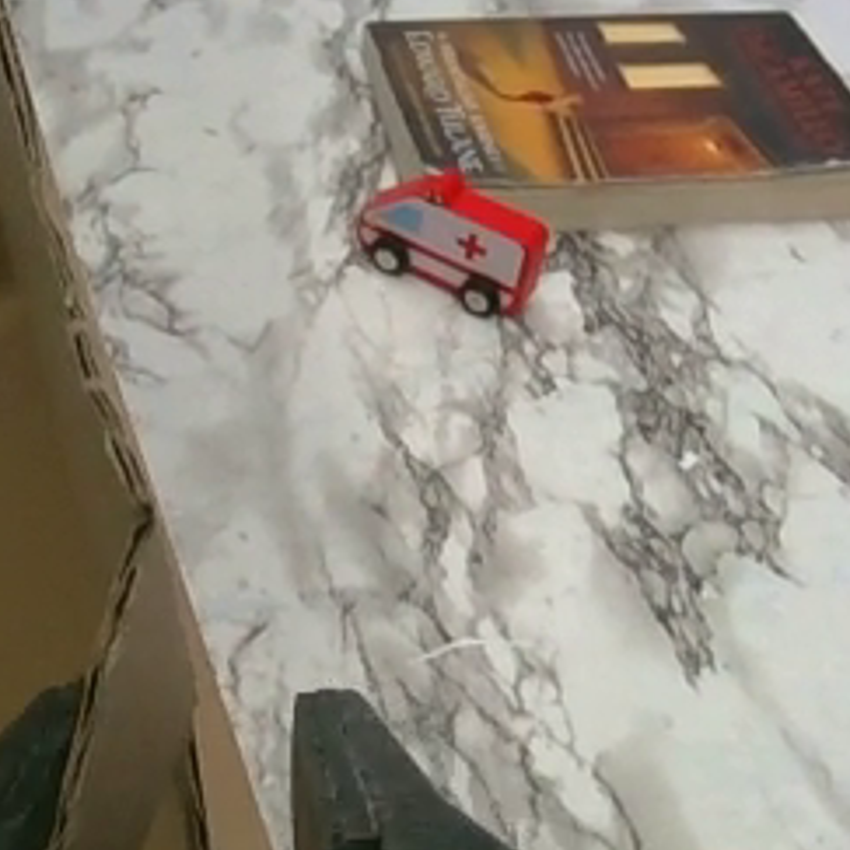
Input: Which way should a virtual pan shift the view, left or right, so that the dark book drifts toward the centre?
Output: right
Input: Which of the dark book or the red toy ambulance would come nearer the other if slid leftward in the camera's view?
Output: the dark book
